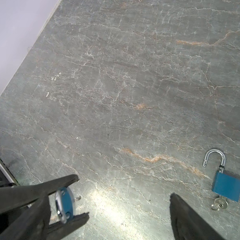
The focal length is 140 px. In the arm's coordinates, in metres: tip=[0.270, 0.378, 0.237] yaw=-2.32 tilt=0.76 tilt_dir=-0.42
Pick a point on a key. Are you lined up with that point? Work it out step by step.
Key: at (219, 202)
Spot straight below the gripper: (139, 172)
Error right in the image ≈ 0.137 m
Error up in the image ≈ -0.046 m
Image right, in the arm's axes = (cos(yaw), sin(yaw)) = (cos(-2.32), sin(-2.32)) = (-0.681, -0.732)
Image up, in the arm's axes = (-sin(yaw), cos(yaw)) = (0.732, -0.681)
Move = error right · image right + error up · image up = 0.137 · (-0.681, -0.732) + (-0.046) · (0.732, -0.681) = (-0.127, -0.069) m
Goal = tip + move = (0.270, 0.378) + (-0.127, -0.069) = (0.143, 0.309) m
Length of the move = √((-0.127)² + (-0.069)²) = 0.145 m
Lined up (within 0.02 m)? 0.145 ≥ 0.02, so no
